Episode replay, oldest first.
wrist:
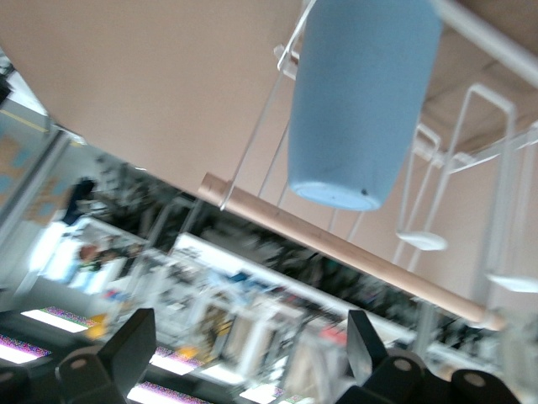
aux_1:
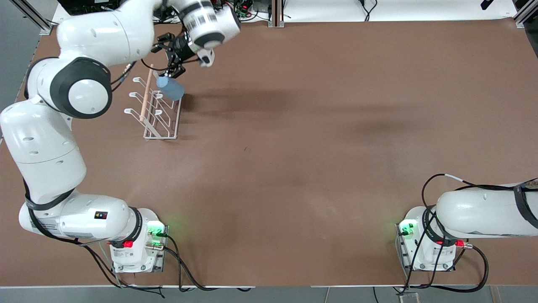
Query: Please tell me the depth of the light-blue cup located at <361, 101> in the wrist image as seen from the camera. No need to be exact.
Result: 16 centimeters
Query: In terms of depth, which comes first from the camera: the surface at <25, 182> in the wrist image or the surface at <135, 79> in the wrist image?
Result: the surface at <135, 79> in the wrist image
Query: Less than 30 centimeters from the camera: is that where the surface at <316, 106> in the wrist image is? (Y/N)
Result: Y
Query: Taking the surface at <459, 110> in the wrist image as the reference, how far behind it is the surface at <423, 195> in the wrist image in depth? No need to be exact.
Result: 16 centimeters
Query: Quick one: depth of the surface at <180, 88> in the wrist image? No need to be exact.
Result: 44 centimeters
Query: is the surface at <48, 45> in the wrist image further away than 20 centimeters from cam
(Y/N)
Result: Y
